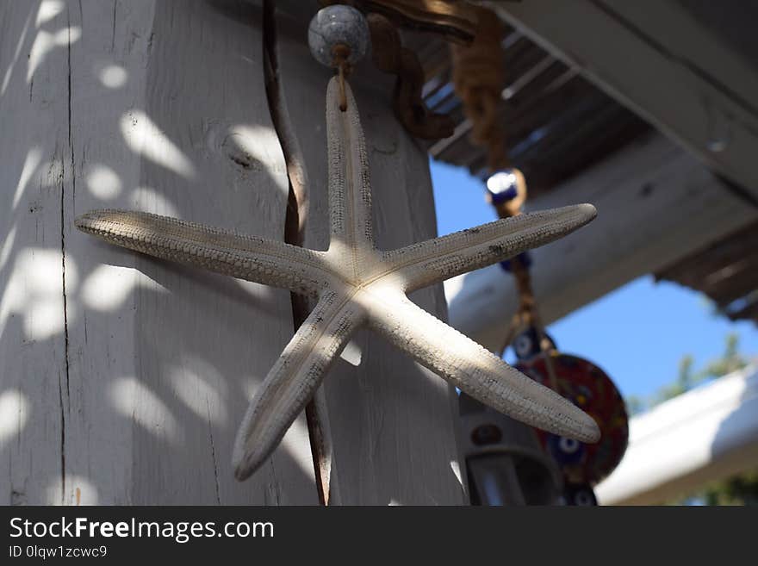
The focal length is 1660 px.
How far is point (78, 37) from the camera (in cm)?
56.9
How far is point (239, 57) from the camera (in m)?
0.584
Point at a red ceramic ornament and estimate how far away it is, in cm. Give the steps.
Location: (589, 401)
Edges: (558, 352), (605, 476)
Size in pixels = √((605 - 558)² + (476 - 352)²) = 133 px
Physical size ≈ 6.3 cm
Distance from the camera = focal length × physical size / size in pixels = 1660 × 6.3 / 133 = 78.6 cm
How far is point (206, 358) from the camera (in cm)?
51.8
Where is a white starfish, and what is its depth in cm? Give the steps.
Location: (360, 294)
Edges: (76, 220), (597, 427)
Size in pixels = √((597 - 76)² + (427 - 220)²) = 561 px
Physical size ≈ 17.5 cm
Distance from the camera = focal length × physical size / size in pixels = 1660 × 17.5 / 561 = 51.8 cm
